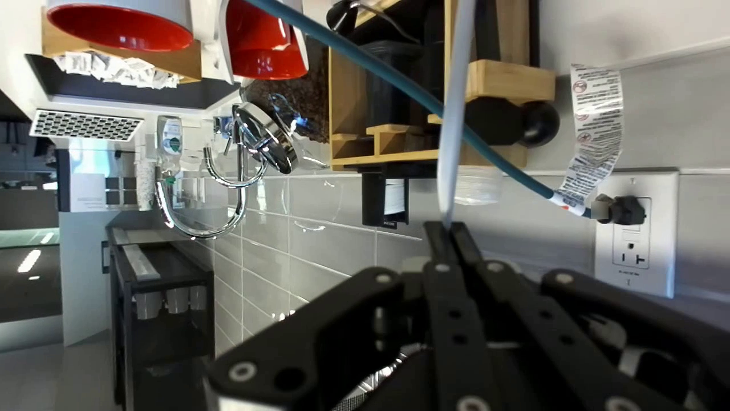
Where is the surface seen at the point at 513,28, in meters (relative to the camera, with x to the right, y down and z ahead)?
(0.148, -0.183, 0.428)

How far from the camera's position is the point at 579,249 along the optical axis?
0.438 m

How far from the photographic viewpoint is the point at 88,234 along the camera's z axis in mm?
3146

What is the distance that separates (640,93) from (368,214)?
1.098 ft

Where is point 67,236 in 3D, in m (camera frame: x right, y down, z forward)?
(-2.229, 0.217, 3.099)

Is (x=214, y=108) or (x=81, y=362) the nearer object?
(x=214, y=108)

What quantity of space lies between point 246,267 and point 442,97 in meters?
1.089

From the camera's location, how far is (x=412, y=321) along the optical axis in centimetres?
12.5

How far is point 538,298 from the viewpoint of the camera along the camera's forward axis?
10.4cm

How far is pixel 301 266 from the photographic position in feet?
3.386

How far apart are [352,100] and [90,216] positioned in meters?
3.267

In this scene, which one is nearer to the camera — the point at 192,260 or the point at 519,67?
the point at 519,67

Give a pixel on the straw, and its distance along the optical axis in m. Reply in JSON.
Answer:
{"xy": [455, 108], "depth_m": 0.157}

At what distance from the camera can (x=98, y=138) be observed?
153.8 centimetres

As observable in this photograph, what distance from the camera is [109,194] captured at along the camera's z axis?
3.085 meters

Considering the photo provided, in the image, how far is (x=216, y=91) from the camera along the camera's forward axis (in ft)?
3.796

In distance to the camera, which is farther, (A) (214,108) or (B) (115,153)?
(B) (115,153)

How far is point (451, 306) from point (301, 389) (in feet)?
0.127
